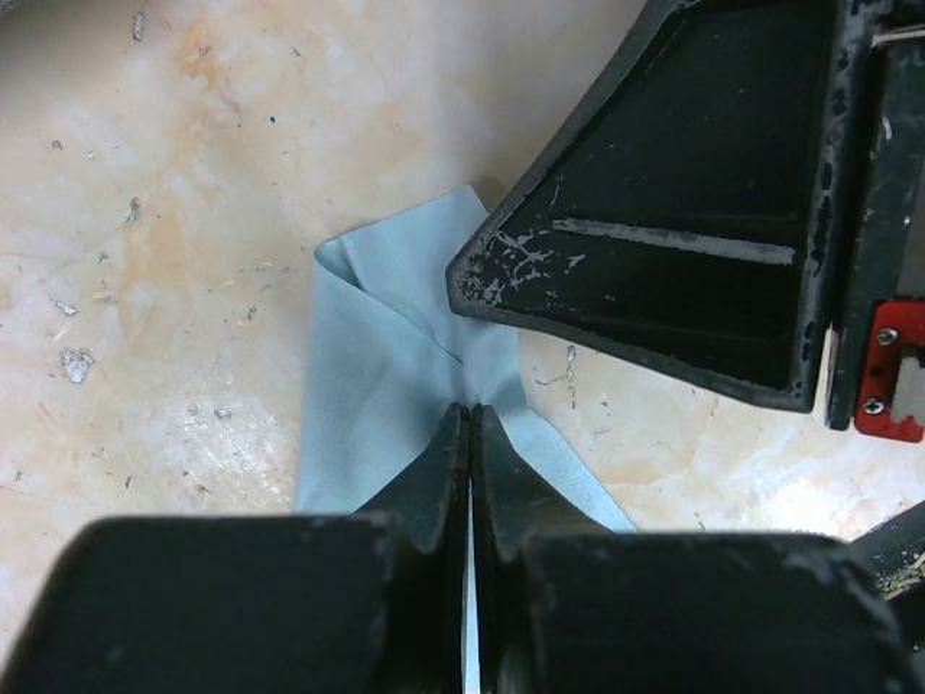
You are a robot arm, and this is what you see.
[request] How far does the light-blue cloth seen at (393,357) sit to either side of the jaws?
[reply] Left 2 centimeters.
[request] From this vantage point, how far off is the light-blue cloth seen at (393,357)?
[reply] 15 centimeters.
